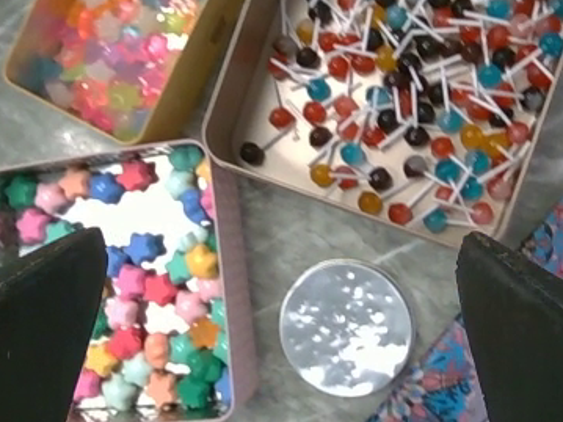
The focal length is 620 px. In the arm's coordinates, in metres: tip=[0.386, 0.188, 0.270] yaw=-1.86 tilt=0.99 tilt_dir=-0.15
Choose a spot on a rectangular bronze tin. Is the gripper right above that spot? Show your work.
Rectangular bronze tin: at (243, 99)
Where the gripper would land: (378, 236)
Gap right in the image ≈ -0.087 m
Gap up in the image ≈ 0.090 m
Image right, in the arm's axes = (cos(yaw), sin(yaw)) = (cos(-1.86), sin(-1.86)) = (-0.285, -0.958)
Image up, in the arm's axes = (-sin(yaw), cos(yaw)) = (0.958, -0.285)
Move = gap right × image right + gap up × image up = -0.087 × (-0.285, -0.958) + 0.090 × (0.958, -0.285) = (0.111, 0.058) m
Goal = tip + move = (0.386, 0.188) + (0.111, 0.058) = (0.497, 0.246) m
Distance to move = √(0.111² + 0.058²) = 0.125 m
Lined up (within 0.02 m)? 0.125 ≥ 0.02, so no
